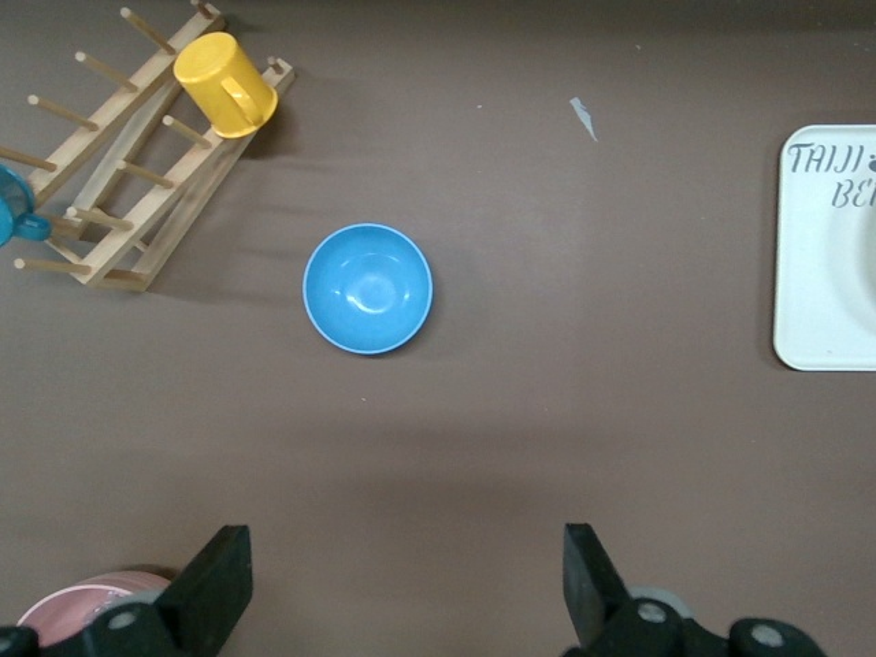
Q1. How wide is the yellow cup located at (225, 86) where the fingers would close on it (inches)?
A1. 2.6 inches.

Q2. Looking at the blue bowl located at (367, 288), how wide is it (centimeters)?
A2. 13.9 centimeters.

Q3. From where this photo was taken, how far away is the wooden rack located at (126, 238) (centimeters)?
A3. 53.7 centimeters.

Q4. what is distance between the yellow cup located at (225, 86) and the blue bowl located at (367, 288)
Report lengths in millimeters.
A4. 236 millimeters.

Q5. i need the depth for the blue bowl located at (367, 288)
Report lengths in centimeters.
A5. 58.8 centimeters.

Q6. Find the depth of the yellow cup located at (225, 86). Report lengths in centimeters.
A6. 48.5 centimeters.

